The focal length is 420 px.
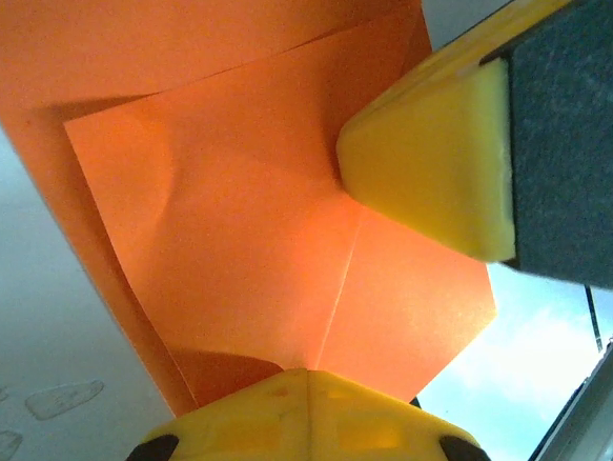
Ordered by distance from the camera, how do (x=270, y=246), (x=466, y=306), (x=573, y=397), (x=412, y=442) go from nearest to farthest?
(x=412, y=442) → (x=270, y=246) → (x=466, y=306) → (x=573, y=397)

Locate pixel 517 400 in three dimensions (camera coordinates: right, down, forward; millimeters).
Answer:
(75, 60, 146)

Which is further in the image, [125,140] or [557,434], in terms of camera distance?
[557,434]

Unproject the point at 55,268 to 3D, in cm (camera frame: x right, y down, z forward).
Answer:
(-4.1, 0.6, 6.6)

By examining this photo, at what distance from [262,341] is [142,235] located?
0.033 metres

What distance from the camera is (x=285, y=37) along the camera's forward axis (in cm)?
8.6

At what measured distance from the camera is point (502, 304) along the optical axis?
0.137 m

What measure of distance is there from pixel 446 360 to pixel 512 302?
0.036 m

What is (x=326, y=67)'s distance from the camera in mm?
92

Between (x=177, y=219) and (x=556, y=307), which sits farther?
(x=556, y=307)

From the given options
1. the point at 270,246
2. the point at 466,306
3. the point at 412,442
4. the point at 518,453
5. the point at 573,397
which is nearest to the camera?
the point at 412,442

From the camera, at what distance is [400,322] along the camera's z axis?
0.110m

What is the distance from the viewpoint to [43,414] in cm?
6.6

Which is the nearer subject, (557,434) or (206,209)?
(206,209)

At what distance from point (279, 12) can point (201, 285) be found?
0.188ft

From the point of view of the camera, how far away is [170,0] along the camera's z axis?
7.3cm

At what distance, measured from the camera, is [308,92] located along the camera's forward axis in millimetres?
90

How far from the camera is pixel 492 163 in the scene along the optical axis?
0.065m

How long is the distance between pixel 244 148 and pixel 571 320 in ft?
0.500

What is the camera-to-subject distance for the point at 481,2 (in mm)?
122

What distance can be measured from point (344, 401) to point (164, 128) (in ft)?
0.192

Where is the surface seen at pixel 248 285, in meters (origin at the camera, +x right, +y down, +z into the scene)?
(-0.012, 0.011, 0.084)

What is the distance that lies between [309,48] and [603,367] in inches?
7.44
